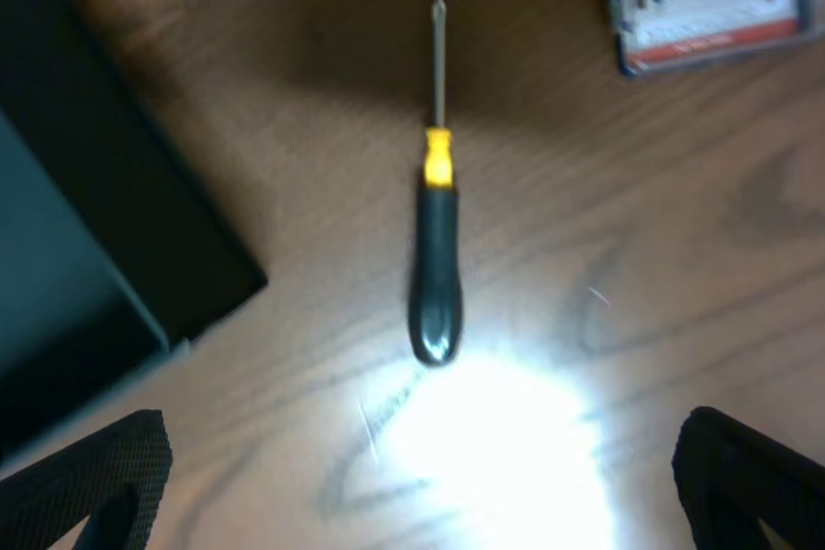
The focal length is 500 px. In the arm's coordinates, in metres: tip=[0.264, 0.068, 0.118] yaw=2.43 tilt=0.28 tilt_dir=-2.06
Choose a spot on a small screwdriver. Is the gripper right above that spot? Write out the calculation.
Small screwdriver: at (437, 289)
Spot straight below the gripper: (419, 314)
Gap right in the picture: about 0.006 m
Gap up in the picture: about 0.011 m
Picture right, in the arm's axes = (cos(yaw), sin(yaw)) = (cos(2.43), sin(2.43)) = (-0.757, 0.653)
Picture up, in the arm's axes = (-sin(yaw), cos(yaw)) = (-0.653, -0.757)
Move = gap right * picture right + gap up * picture up = 0.006 * (-0.757, 0.653) + 0.011 * (-0.653, -0.757) = (-0.012, -0.004) m
Goal = tip + move = (0.264, 0.068) + (-0.012, -0.004) = (0.252, 0.064) m
Length of the move = sqrt((-0.012)^2 + (-0.004)^2) = 0.013 m
Lined up (within 0.02 m)? 0.013 < 0.02, so yes
